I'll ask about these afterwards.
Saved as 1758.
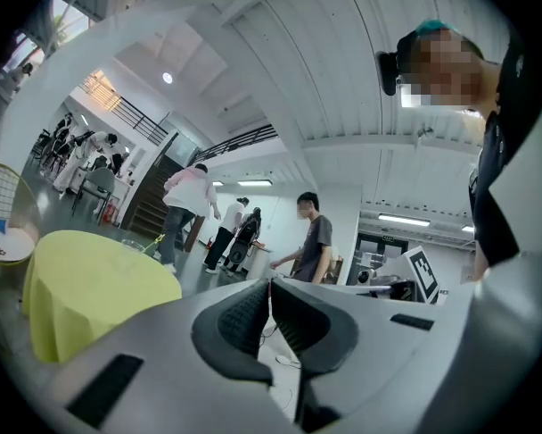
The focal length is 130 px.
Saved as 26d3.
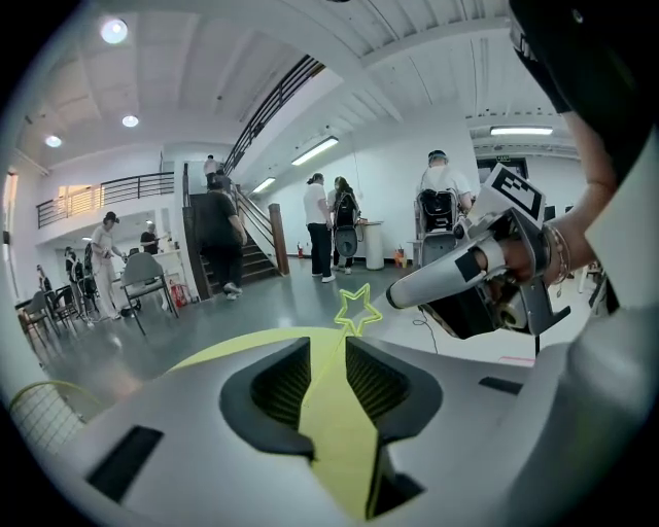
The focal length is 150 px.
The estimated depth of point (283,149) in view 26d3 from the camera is 2.67 meters.
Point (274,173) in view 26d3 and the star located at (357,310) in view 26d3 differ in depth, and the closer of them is the star located at (357,310) in view 26d3.
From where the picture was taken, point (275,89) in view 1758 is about 1.32 meters away.
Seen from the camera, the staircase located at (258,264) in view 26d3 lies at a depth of 2.72 meters.
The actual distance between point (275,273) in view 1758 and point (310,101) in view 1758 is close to 3.10 meters.
